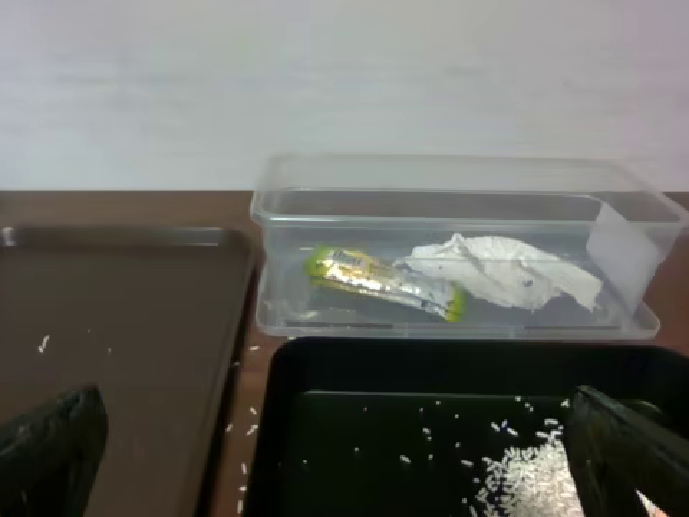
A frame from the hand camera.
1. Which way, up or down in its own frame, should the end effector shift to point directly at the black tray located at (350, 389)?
Down.
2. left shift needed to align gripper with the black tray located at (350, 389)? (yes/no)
No.
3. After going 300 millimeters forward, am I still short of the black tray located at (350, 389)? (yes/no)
No.
